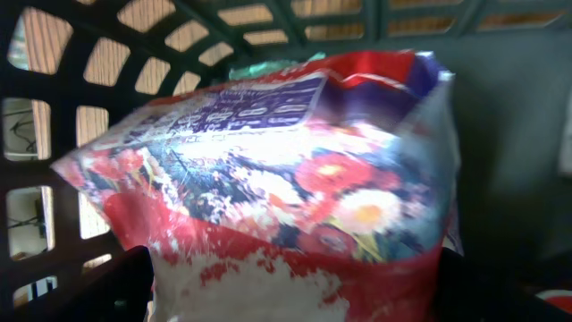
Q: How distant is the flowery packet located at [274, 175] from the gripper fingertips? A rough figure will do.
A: 4 centimetres
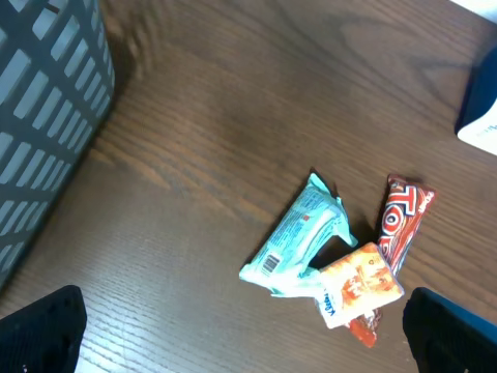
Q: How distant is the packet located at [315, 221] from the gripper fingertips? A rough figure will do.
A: 23 centimetres
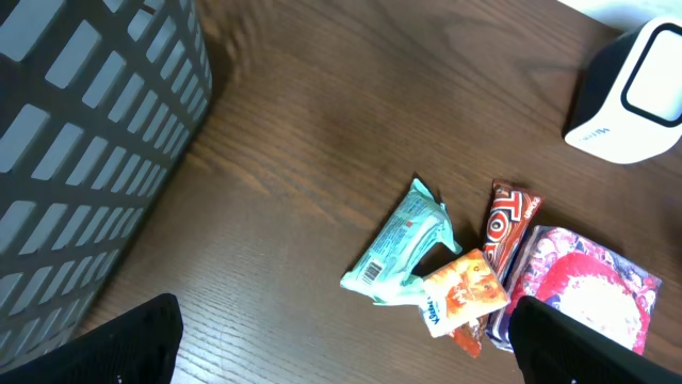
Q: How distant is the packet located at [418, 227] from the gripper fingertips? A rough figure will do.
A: 23 centimetres
